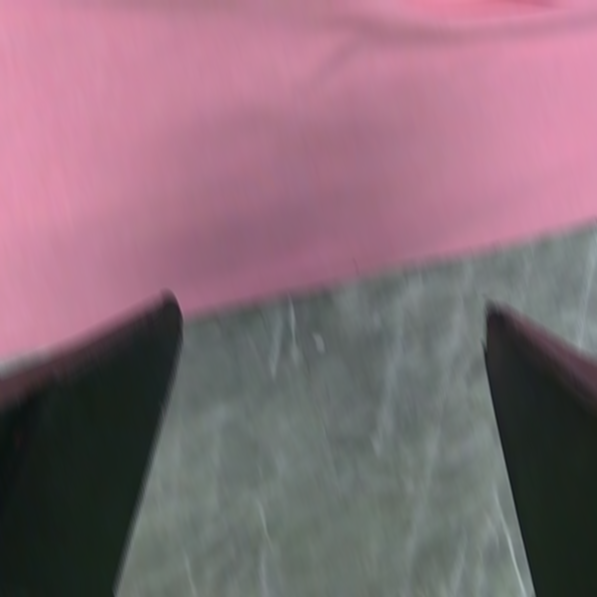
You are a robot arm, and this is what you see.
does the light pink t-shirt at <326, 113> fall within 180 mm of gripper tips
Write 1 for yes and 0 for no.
1
